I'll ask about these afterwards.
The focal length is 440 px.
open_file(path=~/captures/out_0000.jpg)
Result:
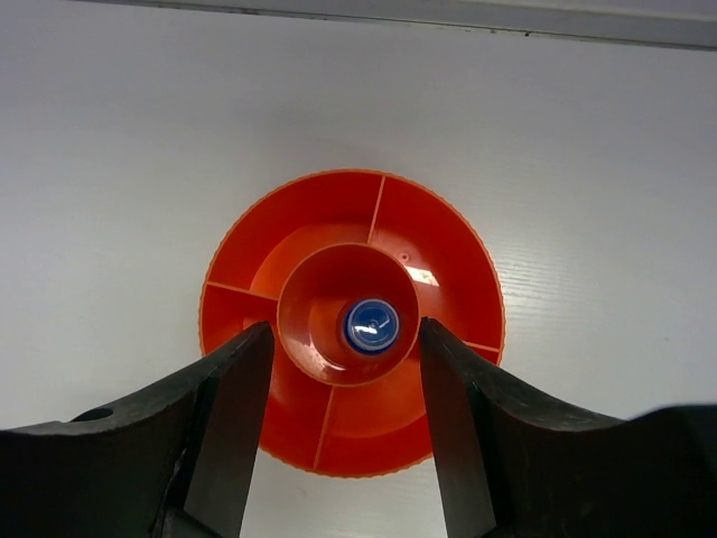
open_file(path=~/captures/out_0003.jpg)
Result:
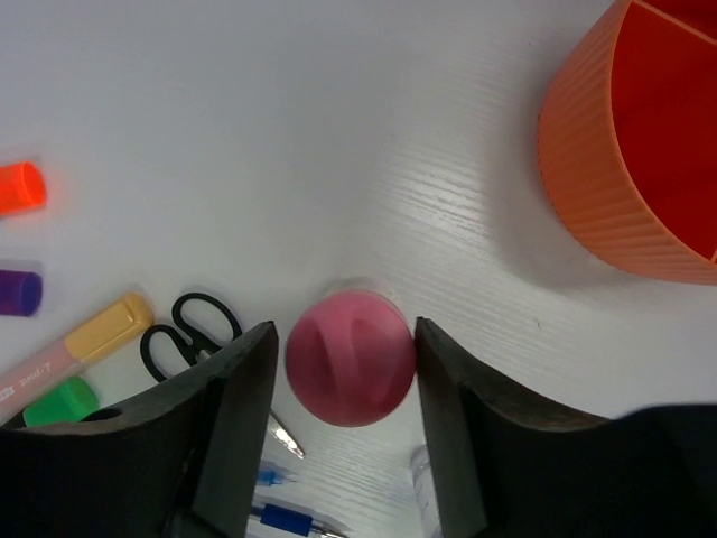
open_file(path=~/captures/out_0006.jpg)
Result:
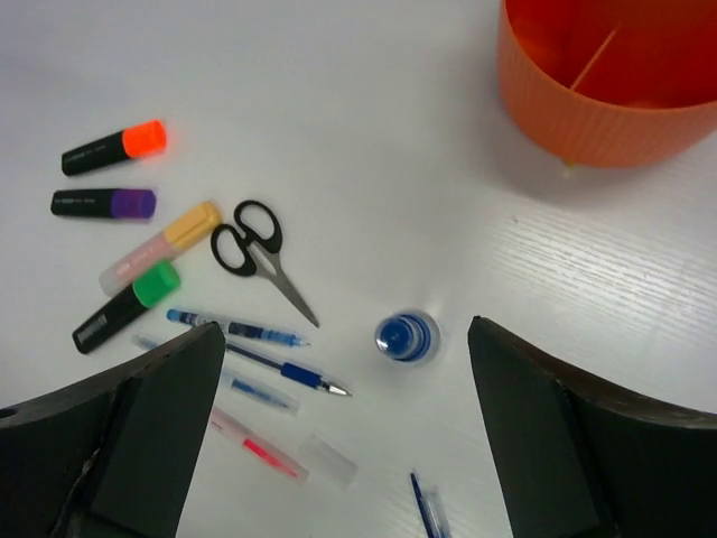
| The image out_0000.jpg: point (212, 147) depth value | 0.328 metres |
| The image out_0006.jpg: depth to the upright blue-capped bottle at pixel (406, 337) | 0.184 metres |
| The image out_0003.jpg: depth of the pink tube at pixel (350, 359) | 0.132 metres |
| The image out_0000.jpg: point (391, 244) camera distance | 0.249 metres |
